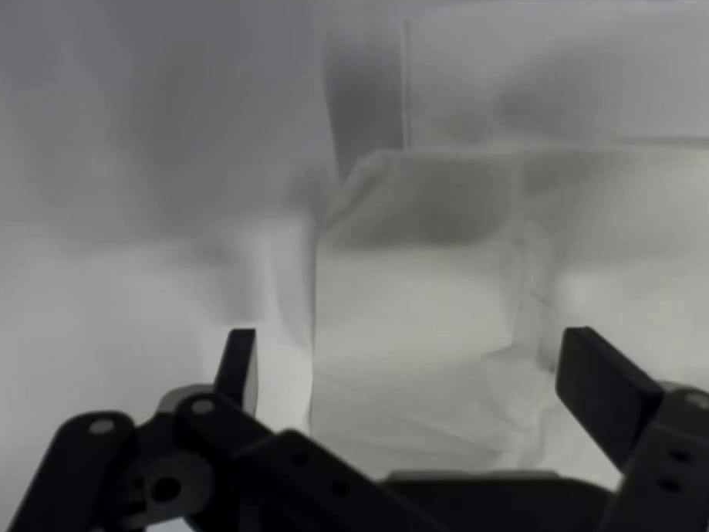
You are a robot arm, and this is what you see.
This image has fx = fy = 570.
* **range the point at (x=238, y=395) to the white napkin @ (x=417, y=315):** 70 mm
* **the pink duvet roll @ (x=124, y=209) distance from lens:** Not found
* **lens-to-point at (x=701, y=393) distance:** 123 mm
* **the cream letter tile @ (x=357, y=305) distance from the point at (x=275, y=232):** No cream letter tile visible
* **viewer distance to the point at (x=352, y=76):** 158 mm
